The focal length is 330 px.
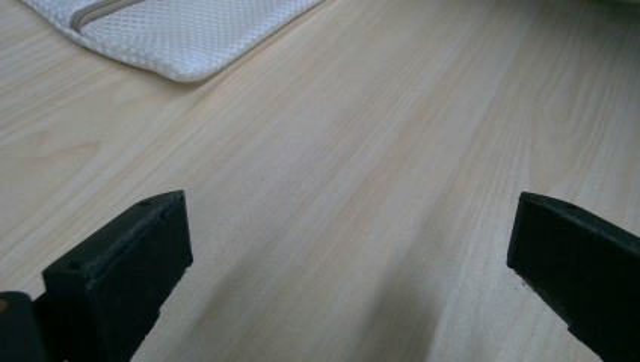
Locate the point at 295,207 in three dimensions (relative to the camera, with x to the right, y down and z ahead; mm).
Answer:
(-10, 10, 132)

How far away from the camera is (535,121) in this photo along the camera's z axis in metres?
0.170

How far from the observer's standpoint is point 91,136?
14.0 centimetres

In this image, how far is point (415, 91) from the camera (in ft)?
0.568

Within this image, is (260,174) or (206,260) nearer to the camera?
(206,260)

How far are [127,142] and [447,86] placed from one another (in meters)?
0.160

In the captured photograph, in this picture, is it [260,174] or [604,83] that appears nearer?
[260,174]

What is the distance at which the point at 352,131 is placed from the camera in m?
0.155

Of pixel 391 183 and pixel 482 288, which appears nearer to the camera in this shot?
pixel 482 288

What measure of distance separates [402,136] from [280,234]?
0.075 m

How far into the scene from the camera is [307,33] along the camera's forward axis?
0.618 feet

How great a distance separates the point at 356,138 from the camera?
0.153 m

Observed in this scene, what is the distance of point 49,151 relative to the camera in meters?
0.134

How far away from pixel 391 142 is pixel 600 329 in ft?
0.336

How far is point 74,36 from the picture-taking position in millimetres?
166

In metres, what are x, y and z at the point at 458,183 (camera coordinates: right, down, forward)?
(0.062, 0.001, 0.146)
